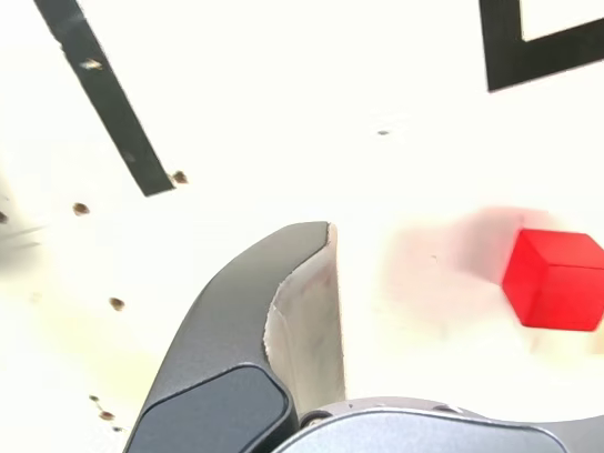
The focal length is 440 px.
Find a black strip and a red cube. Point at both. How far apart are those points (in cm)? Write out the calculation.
Black strip: at (131, 139), depth ≈ 22.6 cm
Red cube: at (561, 280), depth ≈ 21.6 cm
Gap across the image ≈ 23.2 cm
Depth gap = 22.6 - 21.6 = 1.0 cm
Distance = √(gap across the image² + depth gap²) = √(23.2² + 1.0²) = 23.2 cm
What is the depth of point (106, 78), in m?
0.211
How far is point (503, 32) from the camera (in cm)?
19.5
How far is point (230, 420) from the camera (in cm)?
6.5
